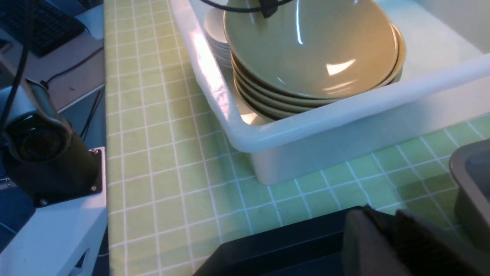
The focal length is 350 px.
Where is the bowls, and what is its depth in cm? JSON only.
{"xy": [310, 50], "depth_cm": 50.0}
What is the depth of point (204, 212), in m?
0.461
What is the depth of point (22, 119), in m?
0.380
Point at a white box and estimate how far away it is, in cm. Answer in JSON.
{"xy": [344, 115], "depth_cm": 36.1}
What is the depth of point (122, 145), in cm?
54.3
